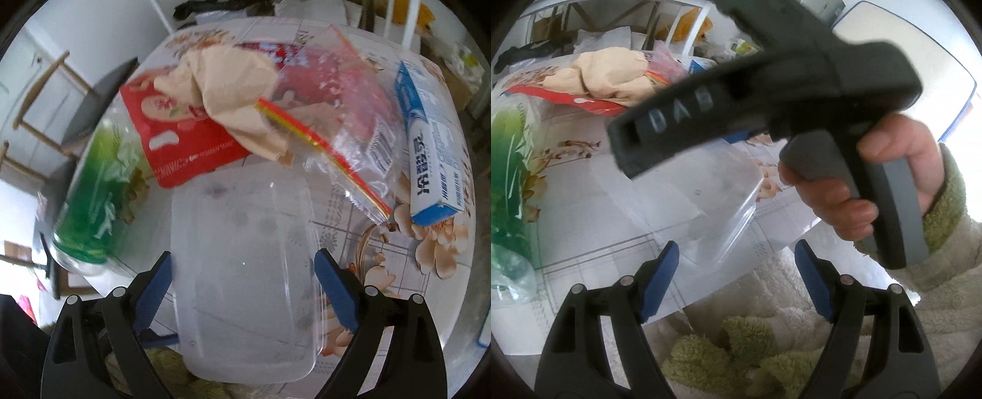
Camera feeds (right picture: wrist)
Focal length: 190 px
depth of the point at <808, 166>
Use a full sentence.
Answer: From the lens, the point at <808, 166> is about 8.9 cm away.
Of the point at <687, 260> and the point at <650, 285>, which lies nearer to the camera? Use a full sentence.
Answer: Of the point at <687, 260> and the point at <650, 285>, the lower depth value goes to the point at <650, 285>.
What's the as-the-crow-flies distance from the point at <808, 166> to the point at <650, 285>? Use a full sentence.
Answer: The point at <808, 166> and the point at <650, 285> are 9.4 cm apart.
